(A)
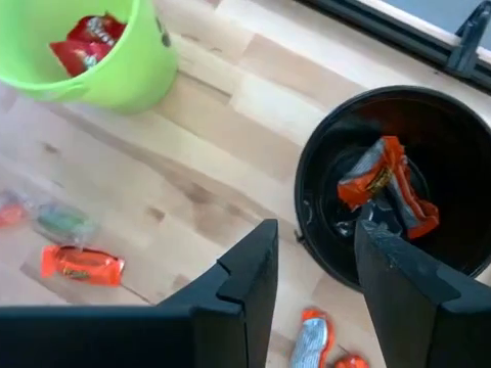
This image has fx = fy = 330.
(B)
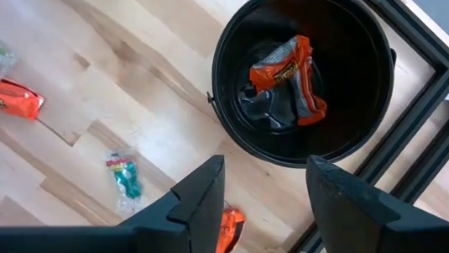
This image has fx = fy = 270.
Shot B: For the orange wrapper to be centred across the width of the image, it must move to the right.
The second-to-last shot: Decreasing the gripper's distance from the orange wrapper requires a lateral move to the left.
